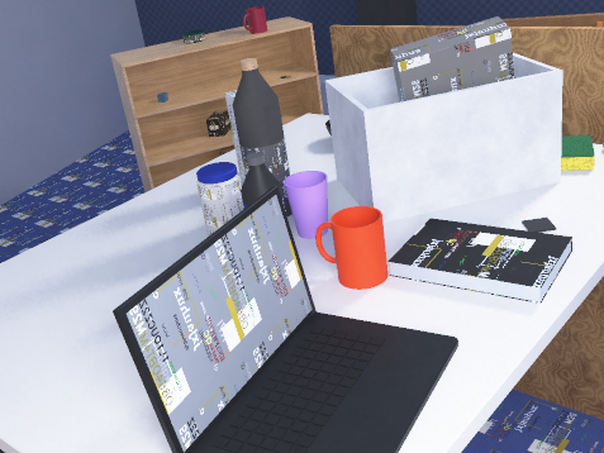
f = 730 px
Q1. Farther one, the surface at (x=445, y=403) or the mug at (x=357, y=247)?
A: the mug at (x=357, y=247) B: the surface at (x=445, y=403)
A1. A

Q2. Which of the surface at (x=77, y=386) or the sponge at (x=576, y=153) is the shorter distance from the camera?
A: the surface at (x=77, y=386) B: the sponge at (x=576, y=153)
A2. A

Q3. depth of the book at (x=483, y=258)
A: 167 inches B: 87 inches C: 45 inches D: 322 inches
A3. C

